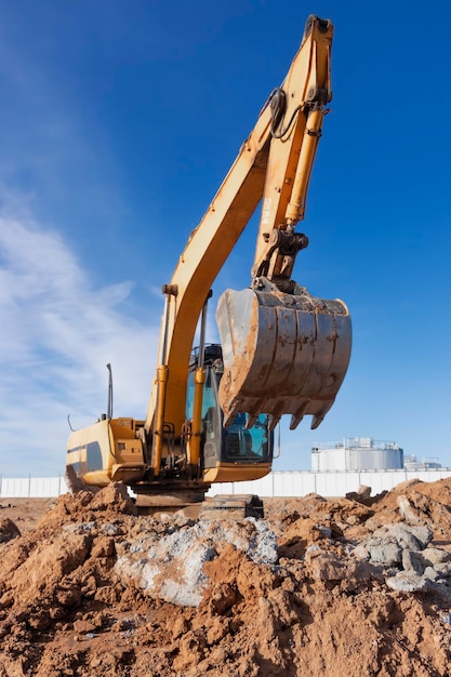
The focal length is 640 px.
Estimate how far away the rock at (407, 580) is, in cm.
470.7
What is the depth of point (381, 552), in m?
5.348
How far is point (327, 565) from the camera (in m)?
4.605
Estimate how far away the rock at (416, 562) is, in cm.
528.3
